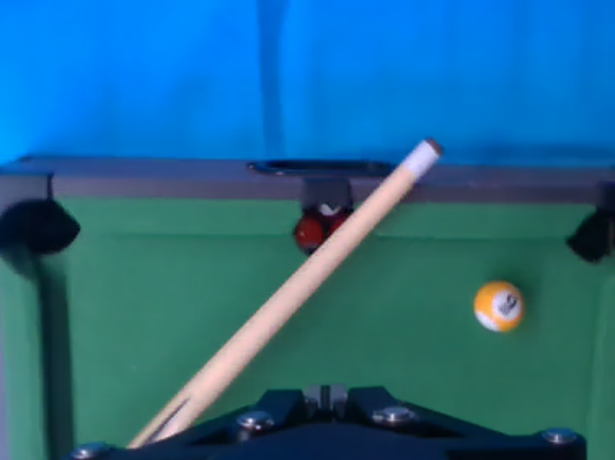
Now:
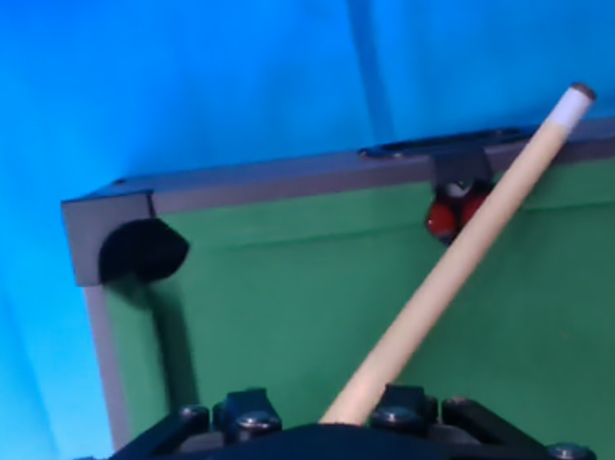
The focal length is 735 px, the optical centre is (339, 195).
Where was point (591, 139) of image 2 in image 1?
[436, 185]
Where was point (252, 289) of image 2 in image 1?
[133, 273]
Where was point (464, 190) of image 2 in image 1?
[333, 210]
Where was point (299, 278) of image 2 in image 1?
[177, 268]
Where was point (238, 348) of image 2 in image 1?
[114, 323]
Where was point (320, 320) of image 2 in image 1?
[191, 307]
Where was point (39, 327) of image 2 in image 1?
out of view
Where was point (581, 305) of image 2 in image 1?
[415, 321]
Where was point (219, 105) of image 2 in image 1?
[127, 102]
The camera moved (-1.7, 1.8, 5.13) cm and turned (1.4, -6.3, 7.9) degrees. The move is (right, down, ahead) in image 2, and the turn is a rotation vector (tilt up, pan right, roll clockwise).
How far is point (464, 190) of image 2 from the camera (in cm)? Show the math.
In image 1: (333, 210)
Lens distortion: small
Without the rotation = (333, 210) rotated by (-1.4, 6.3, -7.9) degrees = (417, 223)
Disparity in x = 417 - 464 = -47 px
Pixels from centre = 417 - 339 = 78 px
Depth = (focal length * move right - pixels from centre * move ahead) / disparity = (735 * (-1.7) - 78 * 5.13) / (-47) = (-1249.5 - 400.14) / (-47) = -1649.64 / (-47) = 35.1 cm
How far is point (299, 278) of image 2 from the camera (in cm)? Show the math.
In image 1: (177, 268)
Lens distortion: small
Without the rotation = (177, 268) rotated by (-1.4, 6.3, -7.9) degrees = (272, 301)
Disparity in x = 272 - 299 = -27 px
Pixels from centre = 272 - 339 = -67 px
Depth = (focal length * move right - pixels from centre * move ahead) / disparity = (735 * (-1.7) - (-67) * 5.13) / (-27) = (-1249.5 - (-343.71)) / (-27) = -905.79 / (-27) = 33.5 cm
